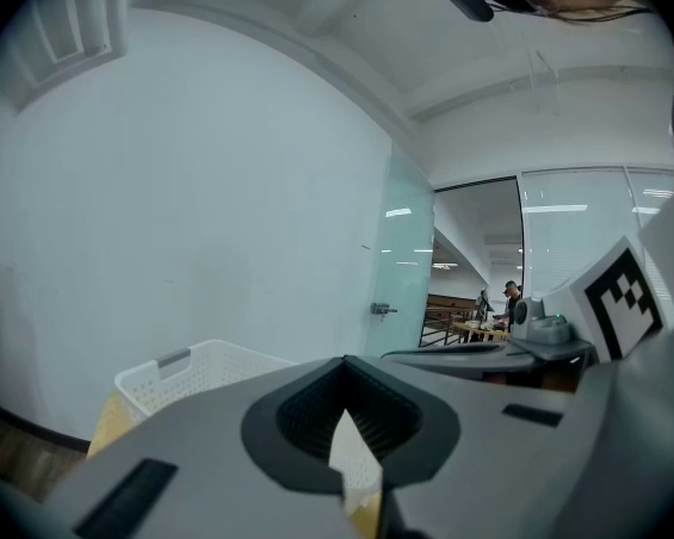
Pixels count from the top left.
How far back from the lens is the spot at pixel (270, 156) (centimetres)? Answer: Maybe 79.9 cm.
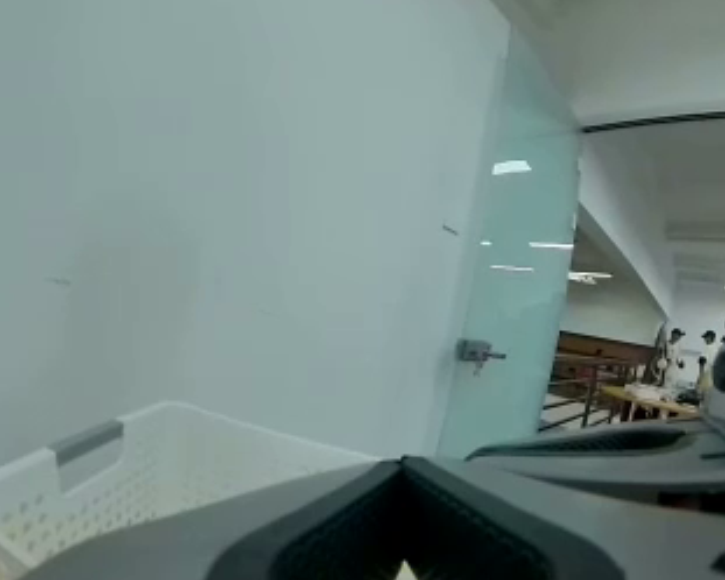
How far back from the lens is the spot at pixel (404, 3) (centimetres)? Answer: Maybe 98.4 cm.
